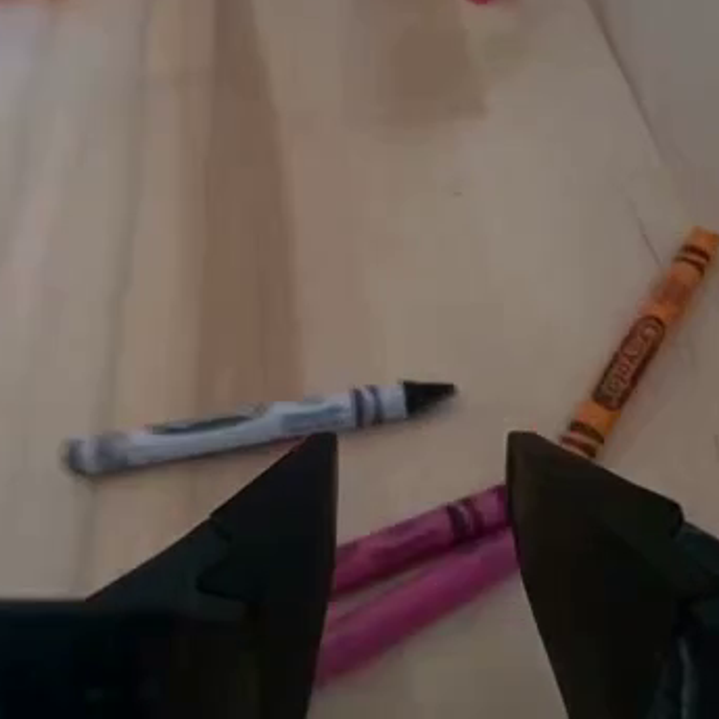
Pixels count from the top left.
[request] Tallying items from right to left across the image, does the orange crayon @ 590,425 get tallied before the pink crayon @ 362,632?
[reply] Yes
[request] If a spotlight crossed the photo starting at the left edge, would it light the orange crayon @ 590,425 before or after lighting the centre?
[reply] After
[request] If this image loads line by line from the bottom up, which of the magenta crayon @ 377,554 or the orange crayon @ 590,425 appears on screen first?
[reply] The magenta crayon
